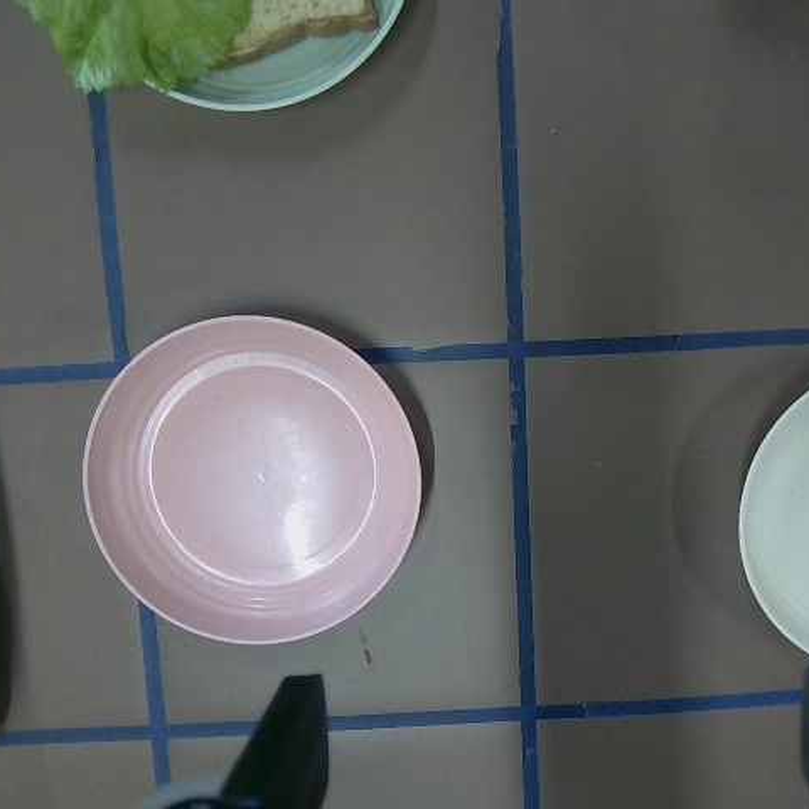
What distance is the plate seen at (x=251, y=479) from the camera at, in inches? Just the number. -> 19.5
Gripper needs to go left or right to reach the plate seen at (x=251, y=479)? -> left
